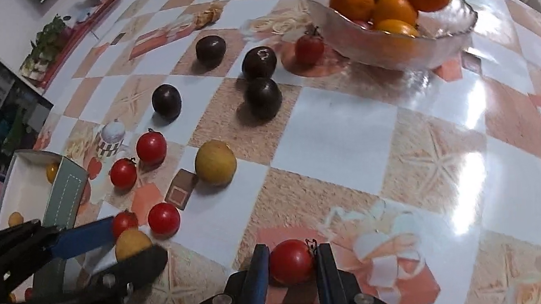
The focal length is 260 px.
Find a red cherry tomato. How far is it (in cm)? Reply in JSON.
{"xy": [292, 261], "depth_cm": 11.2}
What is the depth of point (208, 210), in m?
0.151
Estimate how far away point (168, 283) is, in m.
0.140
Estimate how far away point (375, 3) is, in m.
0.152
